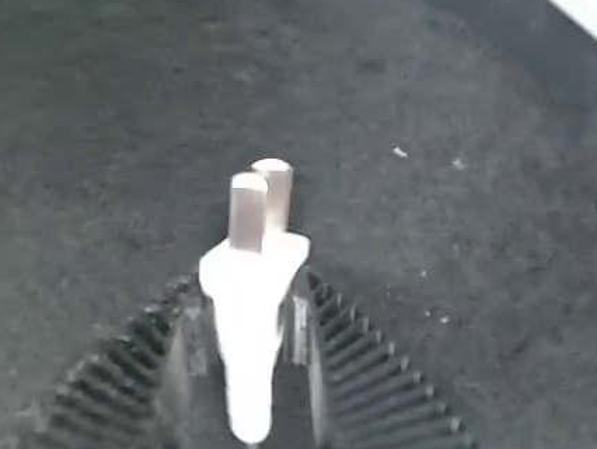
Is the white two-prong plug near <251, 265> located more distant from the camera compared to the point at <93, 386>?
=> Yes
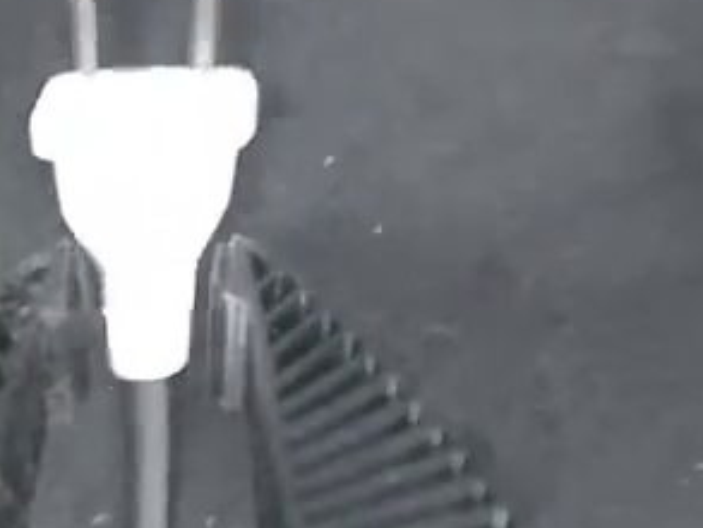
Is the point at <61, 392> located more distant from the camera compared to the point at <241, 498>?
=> No
